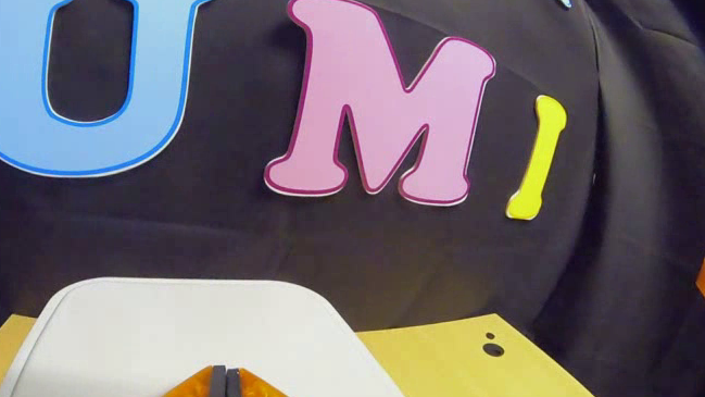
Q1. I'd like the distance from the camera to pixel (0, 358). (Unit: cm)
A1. About 27.3 cm

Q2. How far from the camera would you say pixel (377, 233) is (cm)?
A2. About 56.4 cm

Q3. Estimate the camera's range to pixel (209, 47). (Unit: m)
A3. About 0.350 m

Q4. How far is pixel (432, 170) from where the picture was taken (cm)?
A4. About 55.6 cm

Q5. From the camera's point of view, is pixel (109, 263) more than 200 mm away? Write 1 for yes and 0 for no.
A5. 1

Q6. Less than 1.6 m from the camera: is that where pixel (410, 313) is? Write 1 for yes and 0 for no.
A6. 1

